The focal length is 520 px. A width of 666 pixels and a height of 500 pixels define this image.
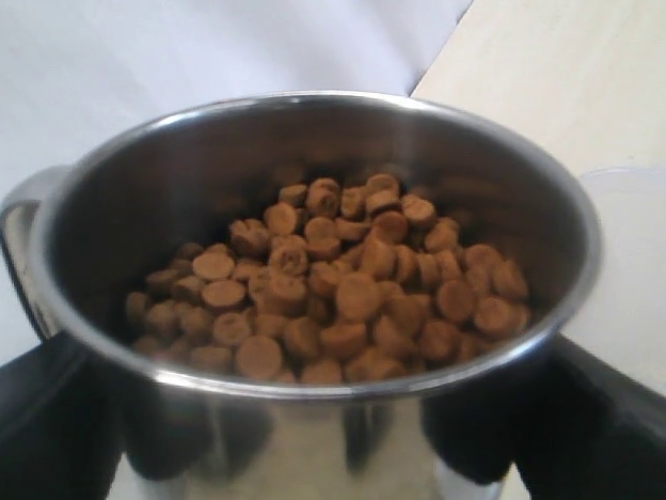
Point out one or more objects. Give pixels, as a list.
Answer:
- mug [310, 433]

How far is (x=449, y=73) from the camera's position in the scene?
1.778 feet

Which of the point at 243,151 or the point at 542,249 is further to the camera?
the point at 243,151

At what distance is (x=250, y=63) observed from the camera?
38.7 cm

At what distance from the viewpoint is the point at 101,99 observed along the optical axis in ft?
1.047

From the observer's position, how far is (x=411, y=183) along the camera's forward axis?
131mm

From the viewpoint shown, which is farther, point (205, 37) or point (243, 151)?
point (205, 37)

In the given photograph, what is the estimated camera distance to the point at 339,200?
0.425ft

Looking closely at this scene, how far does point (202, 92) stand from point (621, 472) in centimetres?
34.8

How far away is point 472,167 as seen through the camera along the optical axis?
0.397 ft

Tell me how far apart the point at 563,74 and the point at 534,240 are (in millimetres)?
417

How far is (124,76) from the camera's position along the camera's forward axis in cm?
32.5

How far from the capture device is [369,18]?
46.5 cm

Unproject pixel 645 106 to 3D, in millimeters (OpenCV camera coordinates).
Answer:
(238, -110, 403)

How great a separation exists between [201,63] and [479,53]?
1.010ft

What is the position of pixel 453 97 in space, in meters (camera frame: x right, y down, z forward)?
(0.119, -0.151, 0.519)

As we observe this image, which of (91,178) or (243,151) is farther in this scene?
(243,151)

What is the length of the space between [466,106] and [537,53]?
8.0 cm
